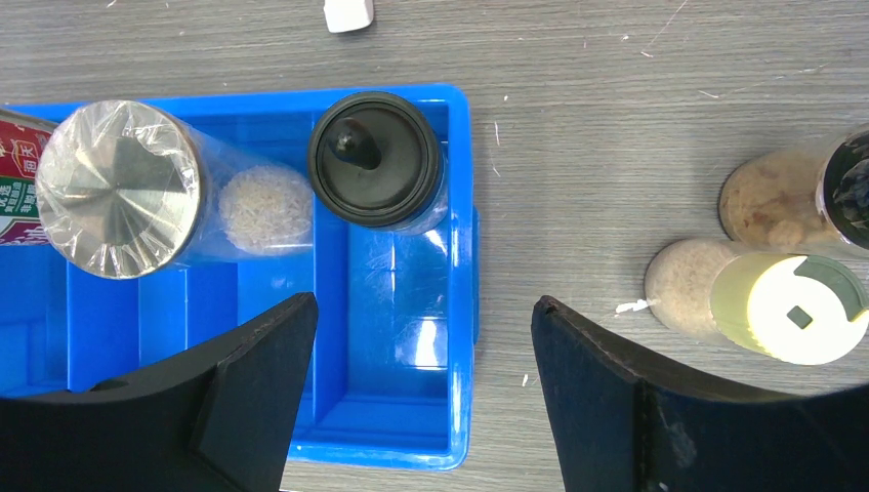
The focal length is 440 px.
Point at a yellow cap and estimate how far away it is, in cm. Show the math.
Location: (788, 302)
Edges: (786, 361), (793, 256)
Apparent size = √((793 - 786)² + (361 - 256)²) = 105 px
Actual size ≈ 4.5 cm
Depth = focal length × actual size / apparent size = 440 × 4.5 / 105 = 18.9 cm
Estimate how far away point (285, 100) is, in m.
0.234
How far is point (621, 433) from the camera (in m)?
0.081
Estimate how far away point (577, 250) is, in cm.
30.0
